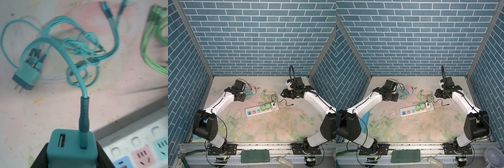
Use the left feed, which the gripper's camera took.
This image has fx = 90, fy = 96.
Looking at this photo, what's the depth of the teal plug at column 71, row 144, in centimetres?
7.3 cm

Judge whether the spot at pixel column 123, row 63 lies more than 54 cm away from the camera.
nope

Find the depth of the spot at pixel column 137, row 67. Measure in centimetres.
23.3 cm

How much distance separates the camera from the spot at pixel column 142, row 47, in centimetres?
23.6 cm

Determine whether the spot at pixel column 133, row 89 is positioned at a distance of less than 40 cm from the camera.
yep

